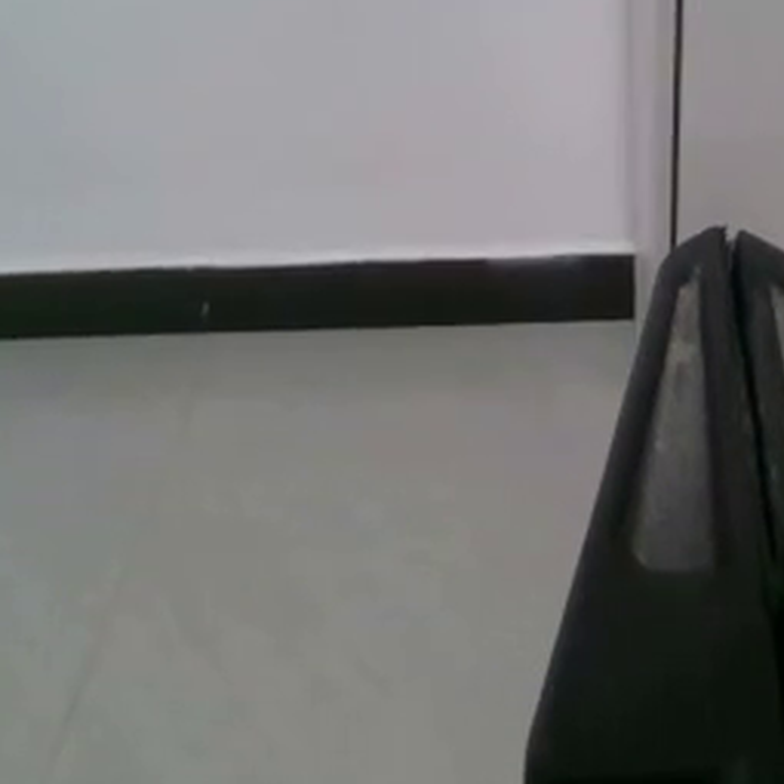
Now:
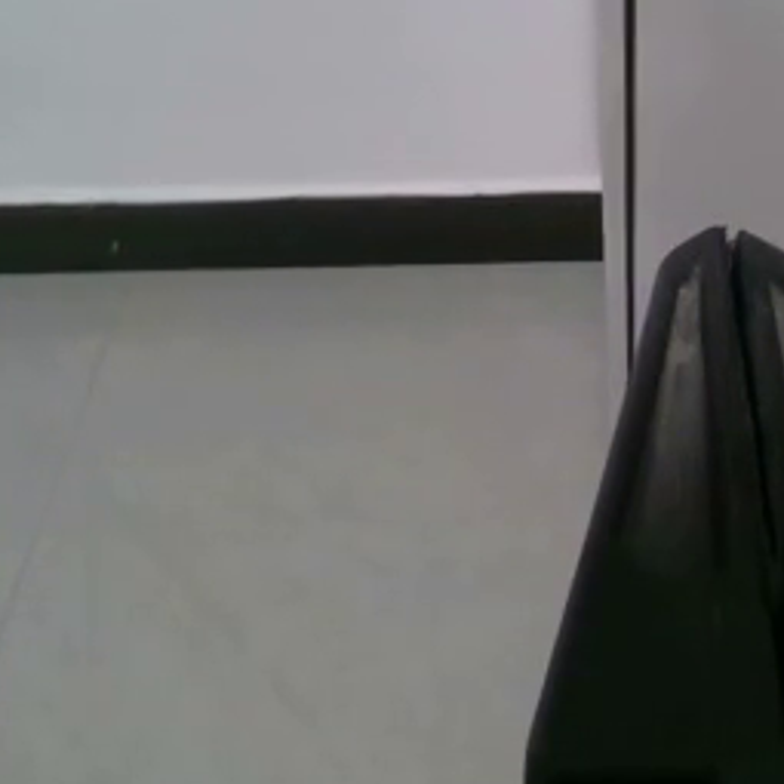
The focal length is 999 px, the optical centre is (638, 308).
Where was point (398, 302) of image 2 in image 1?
[454, 351]
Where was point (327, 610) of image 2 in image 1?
[401, 600]
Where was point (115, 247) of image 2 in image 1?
[209, 307]
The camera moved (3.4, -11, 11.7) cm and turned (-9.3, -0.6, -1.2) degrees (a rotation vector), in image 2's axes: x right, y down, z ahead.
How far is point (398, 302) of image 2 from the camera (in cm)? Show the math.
Match in image 1: (454, 351)
Lens distortion: small
With the camera's turn undone = (454, 351) rotated by (9.3, 0.6, 1.2) degrees = (464, 185)
Parallax in y = 185 - 302 = -117 px
Pixels from centre = 185 - 308 = -123 px
Depth = (focal length * move down - pixels from centre * move ahead) / parallax = (999 * (-11) - (-123) * 11.7) / (-117) = (-10989 - (-1439.1)) / (-117) = -9549.9 / (-117) = 81.6 cm
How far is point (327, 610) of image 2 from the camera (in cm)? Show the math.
Match in image 1: (401, 600)
Lens distortion: small
With the camera's turn undone = (401, 600) rotated by (9.3, 0.6, 1.2) degrees = (415, 425)
Parallax in y = 425 - 610 = -185 px
Pixels from centre = 425 - 308 = 117 px
Depth = (focal length * move down - pixels from centre * move ahead) / parallax = (999 * (-11) - 117 * 11.7) / (-185) = (-10989 - 1368.9) / (-185) = -12357.9 / (-185) = 66.8 cm
